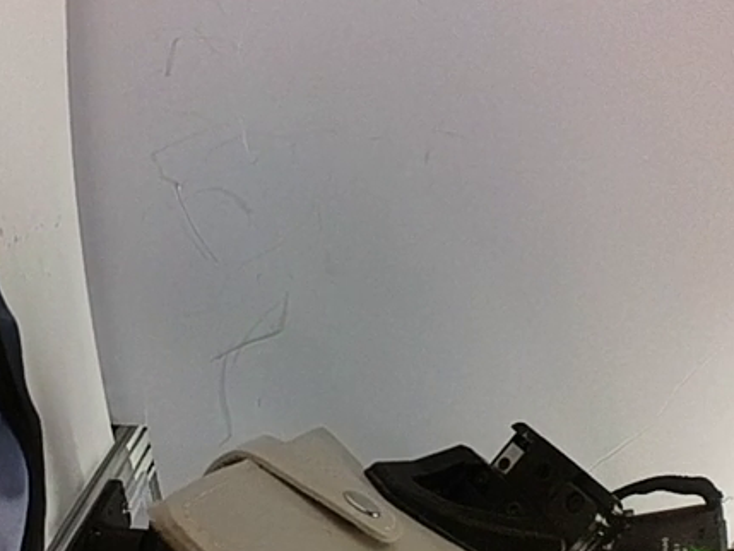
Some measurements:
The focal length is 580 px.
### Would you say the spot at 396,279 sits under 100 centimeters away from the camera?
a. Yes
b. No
a.

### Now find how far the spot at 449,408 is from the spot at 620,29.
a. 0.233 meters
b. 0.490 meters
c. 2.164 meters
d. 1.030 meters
b.

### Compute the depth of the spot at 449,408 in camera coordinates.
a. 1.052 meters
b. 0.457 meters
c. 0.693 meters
c.

